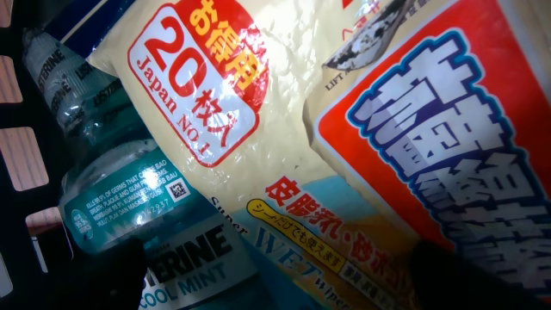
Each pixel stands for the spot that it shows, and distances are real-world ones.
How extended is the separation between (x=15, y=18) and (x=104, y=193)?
0.088 meters

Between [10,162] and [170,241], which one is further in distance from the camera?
[10,162]

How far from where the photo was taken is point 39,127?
0.391ft

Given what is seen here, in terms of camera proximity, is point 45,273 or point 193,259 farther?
point 45,273

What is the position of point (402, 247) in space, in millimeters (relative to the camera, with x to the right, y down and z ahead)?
(37, 27, 83)

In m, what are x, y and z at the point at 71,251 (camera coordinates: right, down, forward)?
(-0.093, 0.043, 0.125)

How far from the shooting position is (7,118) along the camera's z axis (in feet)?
0.360

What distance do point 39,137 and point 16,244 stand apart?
0.144 feet

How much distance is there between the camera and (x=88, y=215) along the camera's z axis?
0.286ft

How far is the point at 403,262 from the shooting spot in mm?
84

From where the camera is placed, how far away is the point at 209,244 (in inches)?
3.32

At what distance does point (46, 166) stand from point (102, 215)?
59 millimetres

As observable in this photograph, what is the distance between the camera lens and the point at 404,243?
83 millimetres

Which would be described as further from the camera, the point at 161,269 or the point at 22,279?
the point at 22,279

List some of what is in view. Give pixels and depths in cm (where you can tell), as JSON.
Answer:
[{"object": "Listerine Cool Mint bottle", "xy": [129, 207], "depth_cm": 8.3}, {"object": "red-and-blue packet", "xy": [455, 129]}]

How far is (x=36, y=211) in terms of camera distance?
0.377ft

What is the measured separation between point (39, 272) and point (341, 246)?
0.400 ft

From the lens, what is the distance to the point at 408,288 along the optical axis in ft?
0.279
